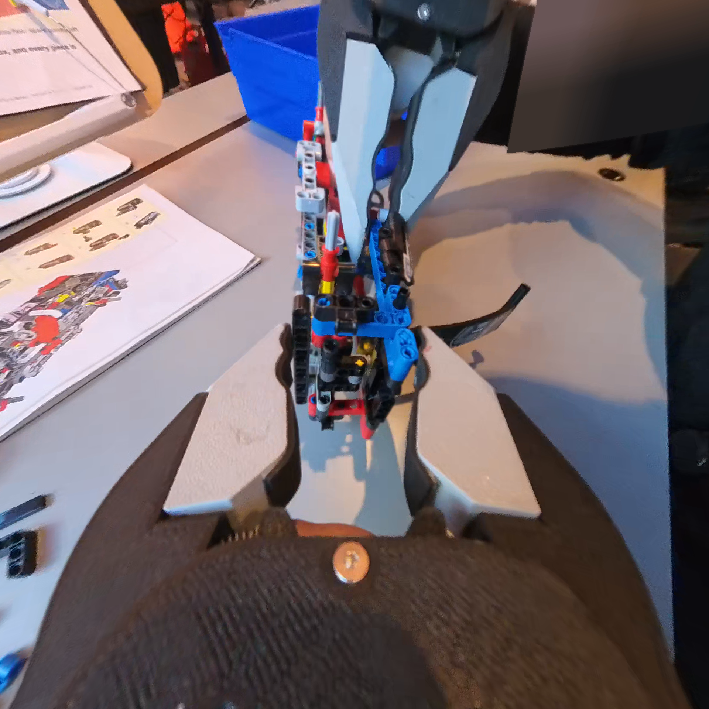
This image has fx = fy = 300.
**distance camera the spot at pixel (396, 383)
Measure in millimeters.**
about 121 mm

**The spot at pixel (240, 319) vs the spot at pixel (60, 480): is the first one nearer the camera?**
no

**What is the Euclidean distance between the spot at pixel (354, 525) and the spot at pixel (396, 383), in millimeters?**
about 107 mm

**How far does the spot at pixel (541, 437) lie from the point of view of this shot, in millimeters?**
about 77 mm

